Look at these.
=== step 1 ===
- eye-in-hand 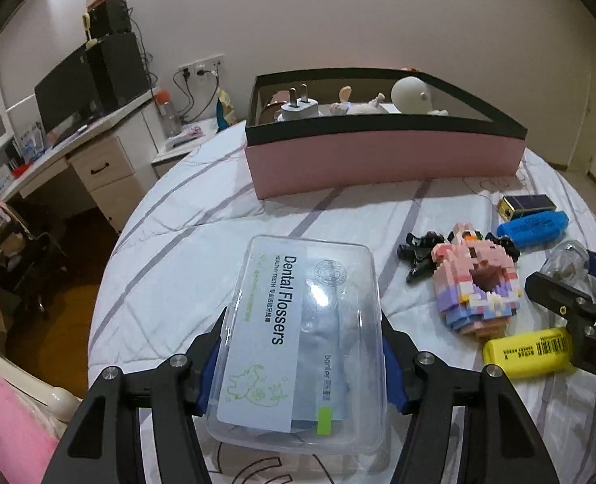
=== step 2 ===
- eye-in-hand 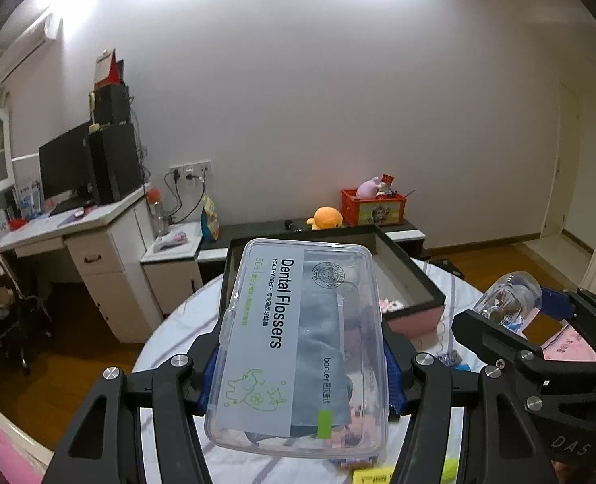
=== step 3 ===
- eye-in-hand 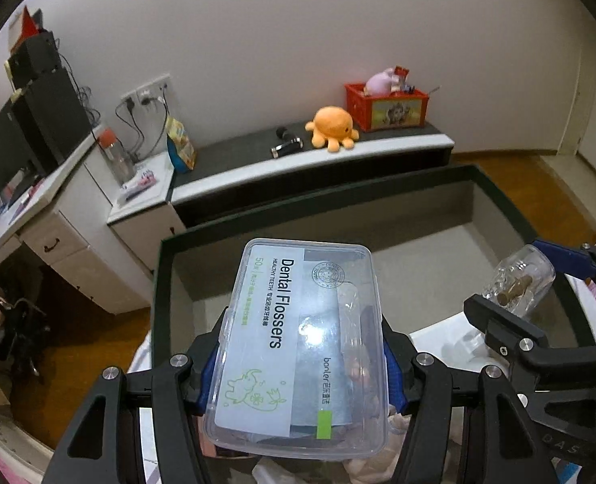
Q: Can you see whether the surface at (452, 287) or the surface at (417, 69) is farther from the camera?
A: the surface at (417, 69)
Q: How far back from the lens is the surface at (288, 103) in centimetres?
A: roughly 98.7 cm
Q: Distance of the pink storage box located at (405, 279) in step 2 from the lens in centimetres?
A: roughly 36.2 cm
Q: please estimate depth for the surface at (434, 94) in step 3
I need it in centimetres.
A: roughly 103.7 cm
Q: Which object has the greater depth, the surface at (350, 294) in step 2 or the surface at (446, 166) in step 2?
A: the surface at (446, 166) in step 2
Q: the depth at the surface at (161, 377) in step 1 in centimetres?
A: roughly 6.2 cm
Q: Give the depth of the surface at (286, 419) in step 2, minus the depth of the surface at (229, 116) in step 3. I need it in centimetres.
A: -90.0 cm
